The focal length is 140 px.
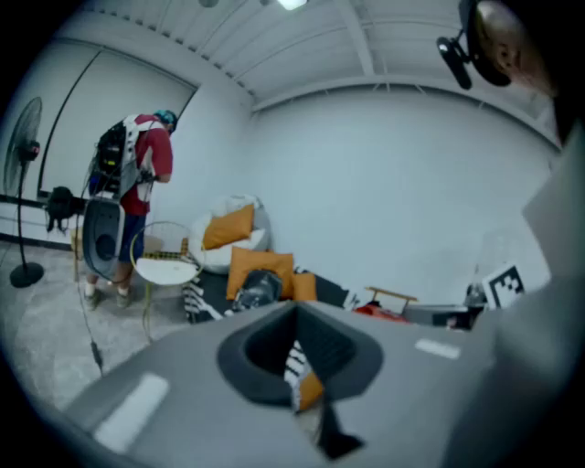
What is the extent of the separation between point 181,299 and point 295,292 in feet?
3.487

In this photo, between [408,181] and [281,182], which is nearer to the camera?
[408,181]

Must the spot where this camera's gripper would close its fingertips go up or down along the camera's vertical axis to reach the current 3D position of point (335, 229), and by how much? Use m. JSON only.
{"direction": "up", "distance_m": 0.091}

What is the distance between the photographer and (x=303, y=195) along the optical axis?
4.163ft

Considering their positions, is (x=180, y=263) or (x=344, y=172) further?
(x=344, y=172)

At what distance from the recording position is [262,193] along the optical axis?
1.541 metres

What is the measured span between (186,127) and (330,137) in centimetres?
184.1

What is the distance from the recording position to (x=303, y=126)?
136.6 centimetres

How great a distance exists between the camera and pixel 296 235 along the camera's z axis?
1254 millimetres

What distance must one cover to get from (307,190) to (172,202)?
1.760 meters

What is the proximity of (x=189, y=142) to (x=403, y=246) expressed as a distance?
8.504 feet

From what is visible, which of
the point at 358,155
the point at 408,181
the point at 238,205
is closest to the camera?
the point at 408,181

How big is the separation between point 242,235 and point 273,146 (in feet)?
4.117

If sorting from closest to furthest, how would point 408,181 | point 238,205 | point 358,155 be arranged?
1. point 408,181
2. point 358,155
3. point 238,205

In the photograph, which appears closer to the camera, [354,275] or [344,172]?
[354,275]

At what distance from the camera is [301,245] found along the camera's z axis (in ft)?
4.001

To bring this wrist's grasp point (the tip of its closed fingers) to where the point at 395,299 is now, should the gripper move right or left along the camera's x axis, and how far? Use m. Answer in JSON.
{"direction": "right", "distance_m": 0.678}

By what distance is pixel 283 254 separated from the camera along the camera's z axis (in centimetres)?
114.4

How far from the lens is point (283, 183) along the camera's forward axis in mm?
1403

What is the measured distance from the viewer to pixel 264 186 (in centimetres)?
154.0

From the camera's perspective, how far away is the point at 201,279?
95.0cm

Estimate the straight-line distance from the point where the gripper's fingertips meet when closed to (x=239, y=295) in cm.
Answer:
78.7

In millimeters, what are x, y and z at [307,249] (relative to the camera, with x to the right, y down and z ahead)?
(126, 134, 1184)

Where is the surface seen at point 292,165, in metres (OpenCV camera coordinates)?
(-0.010, -0.732, 1.375)

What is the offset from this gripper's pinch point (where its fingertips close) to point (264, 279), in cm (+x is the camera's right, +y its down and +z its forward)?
(-18.9, 23.3, 73.7)

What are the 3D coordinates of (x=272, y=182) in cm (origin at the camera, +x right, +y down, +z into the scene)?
(-22.6, -58.7, 148.1)

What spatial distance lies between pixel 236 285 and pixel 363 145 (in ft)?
4.978
